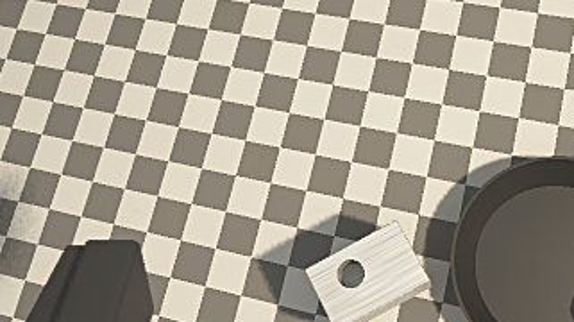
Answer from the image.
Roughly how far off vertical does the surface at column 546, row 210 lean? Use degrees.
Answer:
about 90 deg
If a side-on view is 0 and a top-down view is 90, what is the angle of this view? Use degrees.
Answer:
about 71 deg
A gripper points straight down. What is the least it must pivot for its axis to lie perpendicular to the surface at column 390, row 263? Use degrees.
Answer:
about 0 deg
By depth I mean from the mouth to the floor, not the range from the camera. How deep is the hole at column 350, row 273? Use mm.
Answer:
about 24 millimetres
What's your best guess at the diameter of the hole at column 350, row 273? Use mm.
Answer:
about 16 millimetres
